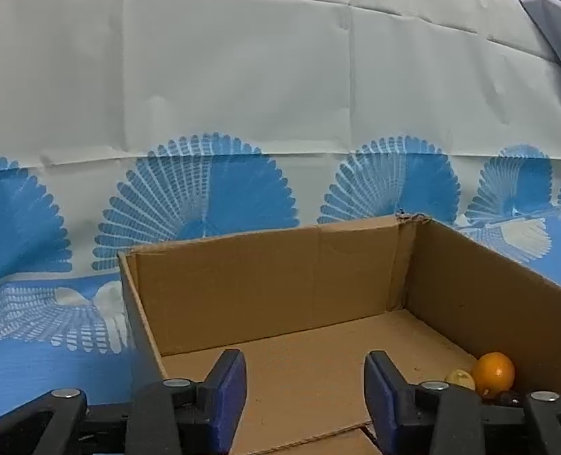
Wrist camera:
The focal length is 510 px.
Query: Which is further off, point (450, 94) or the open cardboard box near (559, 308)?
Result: Point (450, 94).
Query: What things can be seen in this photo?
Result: A cardboard box, a round orange item, a smaller yellowish round item, a blue and white patterned cloth, and gripper fingers.
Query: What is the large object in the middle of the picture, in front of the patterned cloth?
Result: It is an open cardboard box.
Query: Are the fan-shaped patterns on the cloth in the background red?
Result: No, the fan-shaped patterns are blue.
